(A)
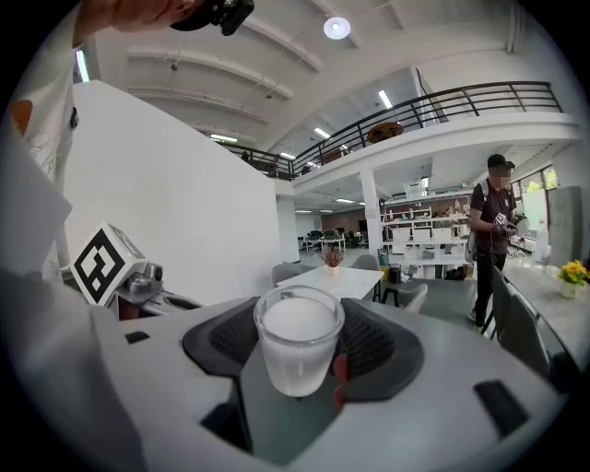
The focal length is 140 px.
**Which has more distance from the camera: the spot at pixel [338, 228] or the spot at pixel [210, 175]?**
The spot at pixel [338, 228]

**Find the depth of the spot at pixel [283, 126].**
479 centimeters

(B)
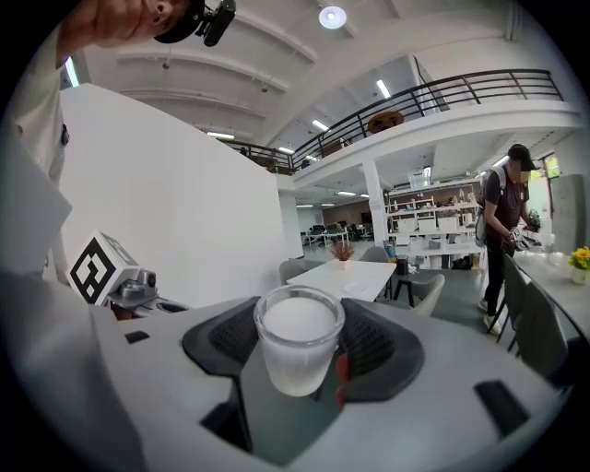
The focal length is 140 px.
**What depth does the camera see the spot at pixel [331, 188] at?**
569 centimeters

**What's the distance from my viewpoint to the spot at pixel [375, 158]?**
255 centimeters

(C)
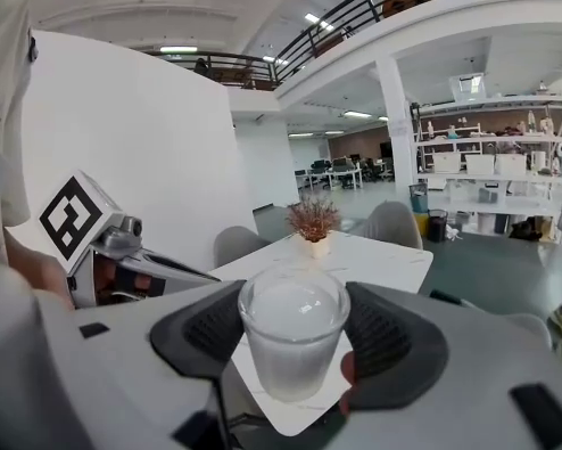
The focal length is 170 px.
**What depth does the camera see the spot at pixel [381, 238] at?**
106 centimeters

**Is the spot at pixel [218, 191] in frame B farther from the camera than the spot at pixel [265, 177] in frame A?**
No

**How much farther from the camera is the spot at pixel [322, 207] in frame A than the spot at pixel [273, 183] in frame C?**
192 centimeters

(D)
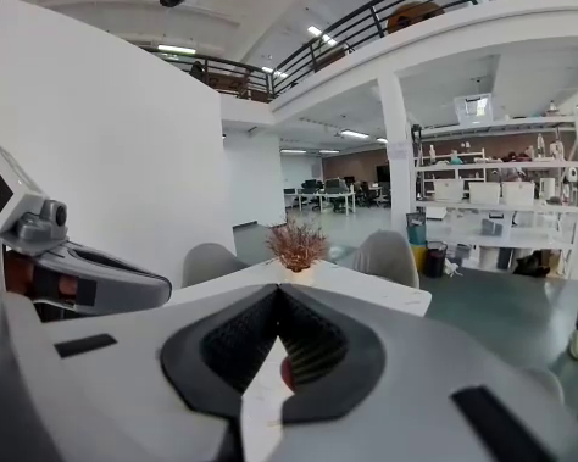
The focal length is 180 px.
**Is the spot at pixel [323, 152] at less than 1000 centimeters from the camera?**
Yes

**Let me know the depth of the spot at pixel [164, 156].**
111 centimeters

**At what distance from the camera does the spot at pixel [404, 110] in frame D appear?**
175 centimeters

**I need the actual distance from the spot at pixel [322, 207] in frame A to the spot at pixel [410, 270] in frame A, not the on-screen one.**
492 centimeters

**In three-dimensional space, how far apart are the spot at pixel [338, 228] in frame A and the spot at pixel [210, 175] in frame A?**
672 centimeters

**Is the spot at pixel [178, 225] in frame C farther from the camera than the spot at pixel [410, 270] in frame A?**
No

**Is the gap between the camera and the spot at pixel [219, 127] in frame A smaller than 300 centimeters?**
No

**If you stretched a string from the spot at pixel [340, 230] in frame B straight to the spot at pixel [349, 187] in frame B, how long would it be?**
205 centimeters

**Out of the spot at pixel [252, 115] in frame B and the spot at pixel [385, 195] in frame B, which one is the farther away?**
The spot at pixel [252, 115] in frame B

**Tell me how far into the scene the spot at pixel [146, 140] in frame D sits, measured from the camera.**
100 centimeters

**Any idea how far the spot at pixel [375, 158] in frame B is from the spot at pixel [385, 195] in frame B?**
81 centimeters

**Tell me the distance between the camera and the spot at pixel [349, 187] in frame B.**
577 centimeters

